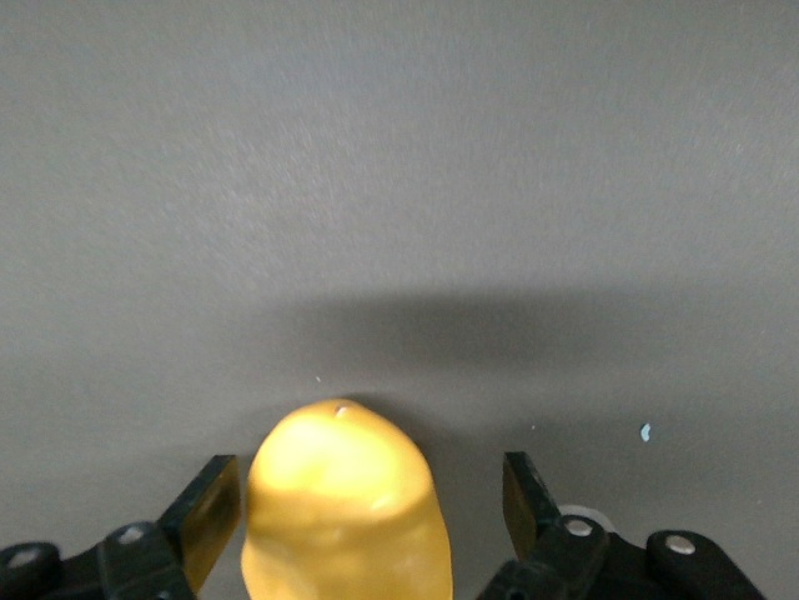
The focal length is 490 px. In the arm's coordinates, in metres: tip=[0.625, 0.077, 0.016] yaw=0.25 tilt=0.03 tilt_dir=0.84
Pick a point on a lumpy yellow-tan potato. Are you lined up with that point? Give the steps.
Lumpy yellow-tan potato: at (343, 506)
Going straight down, the gripper lands at: (373, 488)
Offset right in the image ≈ -0.008 m
Offset up in the image ≈ 0.006 m, ignoring height (the point only appears below the landing spot because of the viewpoint)
Image right, in the arm's axes = (cos(yaw), sin(yaw)) = (cos(0.25), sin(0.25)) = (0.969, 0.247)
Image up, in the arm's axes = (-sin(yaw), cos(yaw)) = (-0.247, 0.969)
Move = offset right × image right + offset up × image up = -0.008 × (0.969, 0.247) + 0.006 × (-0.247, 0.969) = (-0.009, 0.004) m
Goal = tip + move = (0.625, 0.077) + (-0.009, 0.004) = (0.616, 0.081) m
Distance to move = √((-0.009)² + 0.004²) = 0.010 m
Lined up (within 0.02 m)? 0.010 < 0.02, so yes
